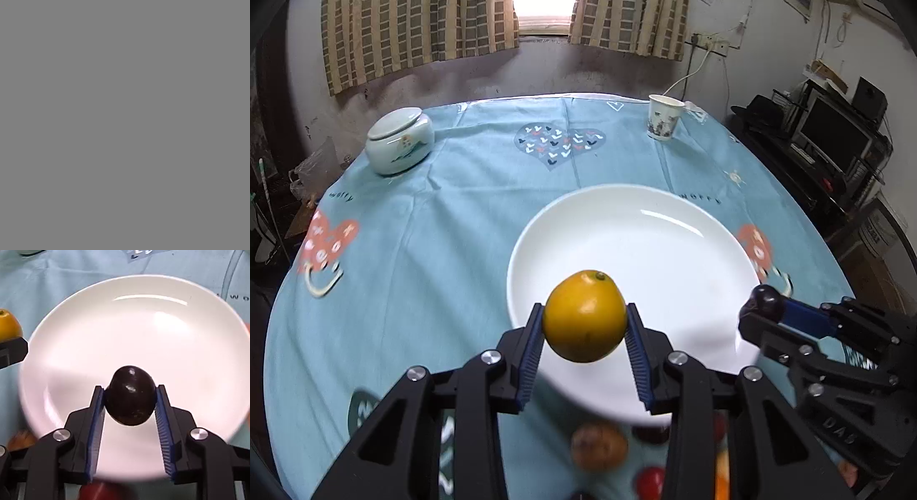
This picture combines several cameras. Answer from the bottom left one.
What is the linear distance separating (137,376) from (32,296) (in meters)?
0.328

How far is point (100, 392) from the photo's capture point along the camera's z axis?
0.119m

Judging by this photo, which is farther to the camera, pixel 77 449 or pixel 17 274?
pixel 17 274

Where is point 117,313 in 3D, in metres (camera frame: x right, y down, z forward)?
(-0.010, -0.082, 0.294)

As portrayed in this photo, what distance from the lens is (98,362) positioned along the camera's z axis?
0.261 meters

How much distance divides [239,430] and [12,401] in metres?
0.258

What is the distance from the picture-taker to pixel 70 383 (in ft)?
0.828

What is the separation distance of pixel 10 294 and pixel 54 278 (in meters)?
0.097

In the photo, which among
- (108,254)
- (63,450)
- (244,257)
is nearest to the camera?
(63,450)

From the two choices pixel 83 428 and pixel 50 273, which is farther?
pixel 50 273

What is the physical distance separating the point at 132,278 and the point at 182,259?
141 millimetres

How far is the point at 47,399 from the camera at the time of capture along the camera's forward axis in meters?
0.237

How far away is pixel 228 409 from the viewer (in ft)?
0.645

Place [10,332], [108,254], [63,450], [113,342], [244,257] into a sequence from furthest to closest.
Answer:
[108,254] > [244,257] > [113,342] > [10,332] > [63,450]

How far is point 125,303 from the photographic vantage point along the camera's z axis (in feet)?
0.968

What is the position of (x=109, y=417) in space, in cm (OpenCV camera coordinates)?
(-1.6, 4.3, 22.4)

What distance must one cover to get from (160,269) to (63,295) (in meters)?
0.173

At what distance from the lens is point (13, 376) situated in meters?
0.273

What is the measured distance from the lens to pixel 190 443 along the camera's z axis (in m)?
0.075

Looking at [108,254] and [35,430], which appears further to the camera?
[108,254]

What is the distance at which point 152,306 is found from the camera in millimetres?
287

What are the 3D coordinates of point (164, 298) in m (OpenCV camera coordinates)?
(0.053, -0.103, 0.285)

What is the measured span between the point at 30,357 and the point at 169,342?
166mm
